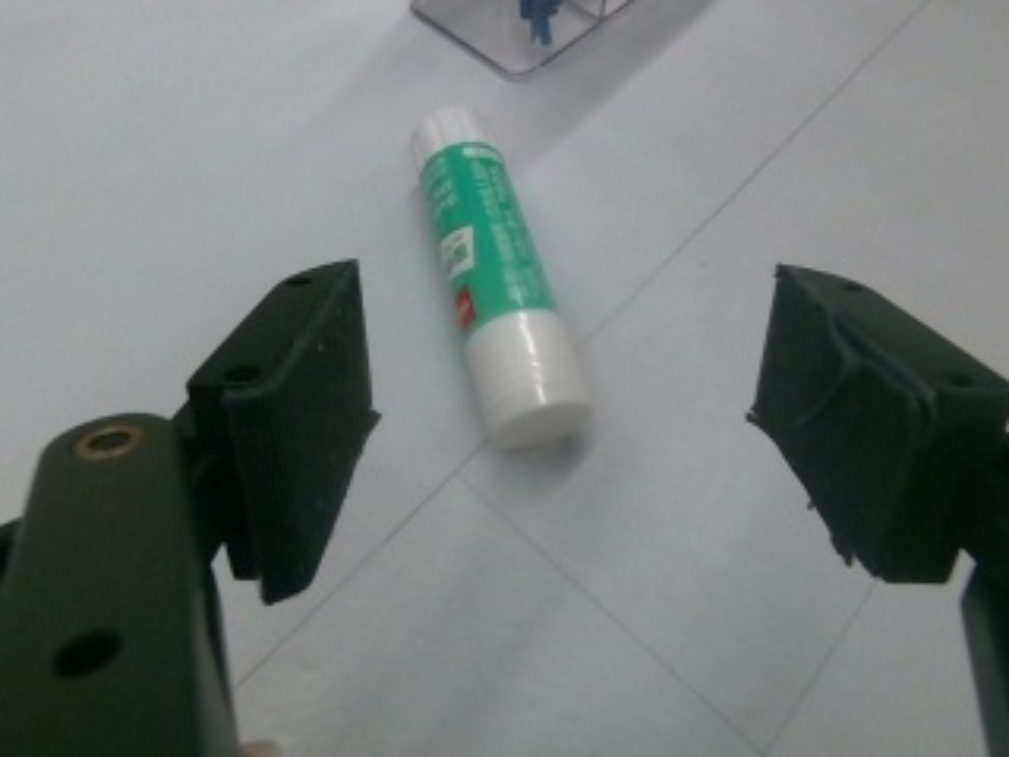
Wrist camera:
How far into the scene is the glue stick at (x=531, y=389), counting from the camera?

The glue stick at (x=531, y=389) sits about 155 millimeters away.

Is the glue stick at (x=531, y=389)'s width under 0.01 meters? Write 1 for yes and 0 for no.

0

